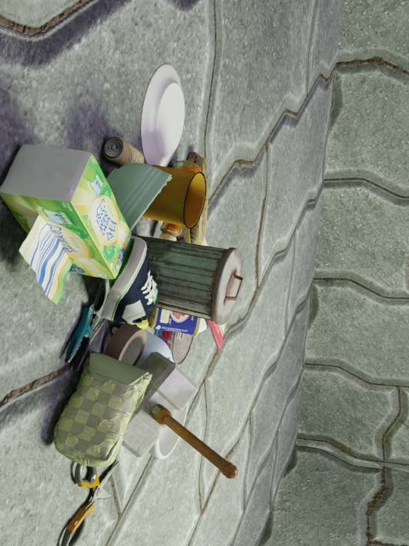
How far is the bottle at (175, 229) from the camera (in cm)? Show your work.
Edges: (191, 161), (175, 240)
Real span across the line of sight ~ 15.3 cm
Span in pixels = sqrt((191 - 175)**2 + (240 - 161)**2) = 81 px
Focal length ~ 690 px
Distance = focal length * real span / span in pixels = 690 * 15.3 / 81 = 130.3 cm
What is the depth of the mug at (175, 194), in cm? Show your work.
Edges: (191, 166), (178, 225)
Real span across the line of sight ~ 10.7 cm
Span in pixels = sqrt((191 - 178)**2 + (225 - 166)**2) = 60 px
Distance = focal length * real span / span in pixels = 690 * 10.7 / 60 = 123.0 cm
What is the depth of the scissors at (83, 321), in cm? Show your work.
Edges: (94, 278), (70, 363)
Real span across the line of sight ~ 13.9 cm
Span in pixels = sqrt((94 - 70)**2 + (363 - 278)**2) = 88 px
Distance = focal length * real span / span in pixels = 690 * 13.9 / 88 = 109.0 cm
